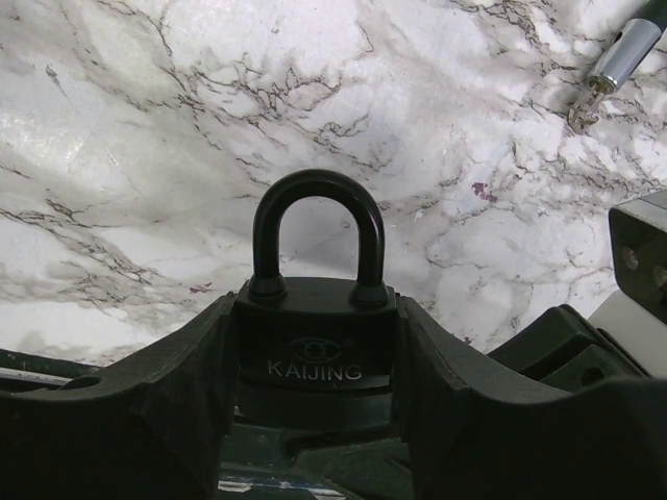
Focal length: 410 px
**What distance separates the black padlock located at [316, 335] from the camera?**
approx. 0.124 m

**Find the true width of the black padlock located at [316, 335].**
approx. 0.051 m

